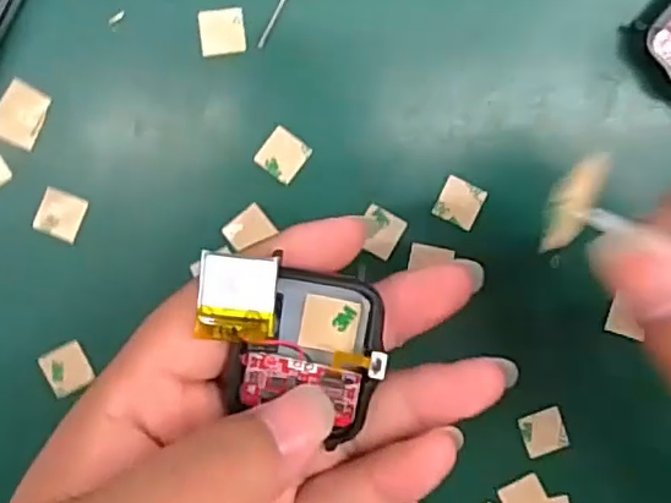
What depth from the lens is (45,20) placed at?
0.23 meters

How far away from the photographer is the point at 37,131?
0.24 meters

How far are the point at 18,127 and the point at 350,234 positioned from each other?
0.416 ft

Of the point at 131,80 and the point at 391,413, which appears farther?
the point at 131,80

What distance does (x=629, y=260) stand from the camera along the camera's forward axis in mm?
143

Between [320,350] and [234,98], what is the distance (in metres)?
0.10

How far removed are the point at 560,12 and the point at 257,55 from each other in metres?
0.11

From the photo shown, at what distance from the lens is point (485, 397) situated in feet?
0.63

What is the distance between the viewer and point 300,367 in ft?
0.63

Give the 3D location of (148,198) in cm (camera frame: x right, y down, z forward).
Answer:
(-6.6, -1.9, 24.6)

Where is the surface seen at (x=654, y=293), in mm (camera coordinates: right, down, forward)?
(61, 7, 143)

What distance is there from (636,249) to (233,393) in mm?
106

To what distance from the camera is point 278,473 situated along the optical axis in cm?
17.1

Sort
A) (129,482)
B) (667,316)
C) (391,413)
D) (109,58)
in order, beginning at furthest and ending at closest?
(109,58) → (391,413) → (129,482) → (667,316)

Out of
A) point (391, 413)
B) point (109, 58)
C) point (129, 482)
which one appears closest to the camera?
point (129, 482)

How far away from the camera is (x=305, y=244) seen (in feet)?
0.63

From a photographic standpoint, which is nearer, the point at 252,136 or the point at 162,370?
the point at 162,370

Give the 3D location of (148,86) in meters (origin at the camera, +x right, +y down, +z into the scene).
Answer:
(-0.066, -0.058, 0.239)

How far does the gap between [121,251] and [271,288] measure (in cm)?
9.3

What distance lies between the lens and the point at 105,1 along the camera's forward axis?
23.1 centimetres

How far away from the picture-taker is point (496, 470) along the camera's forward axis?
27.6 cm

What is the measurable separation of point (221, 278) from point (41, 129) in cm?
10.9
